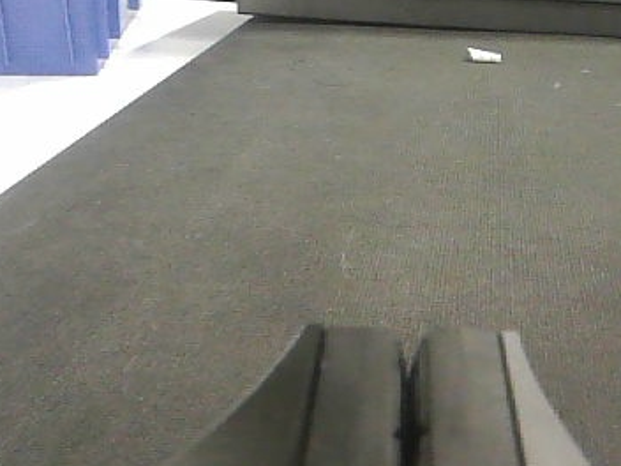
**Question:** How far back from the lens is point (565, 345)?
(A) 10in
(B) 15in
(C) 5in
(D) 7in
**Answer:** B

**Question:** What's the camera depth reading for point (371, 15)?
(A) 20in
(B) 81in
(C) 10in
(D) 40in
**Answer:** D

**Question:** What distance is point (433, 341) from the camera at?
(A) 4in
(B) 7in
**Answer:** A

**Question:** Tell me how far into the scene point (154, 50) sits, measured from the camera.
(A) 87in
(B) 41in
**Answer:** B

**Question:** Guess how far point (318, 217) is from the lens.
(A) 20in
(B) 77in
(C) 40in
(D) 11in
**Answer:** A

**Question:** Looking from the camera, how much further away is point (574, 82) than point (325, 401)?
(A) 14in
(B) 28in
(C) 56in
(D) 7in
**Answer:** B

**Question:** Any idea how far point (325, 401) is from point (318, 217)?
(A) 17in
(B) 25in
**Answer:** A

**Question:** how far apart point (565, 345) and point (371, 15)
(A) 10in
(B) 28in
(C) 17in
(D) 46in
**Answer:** B

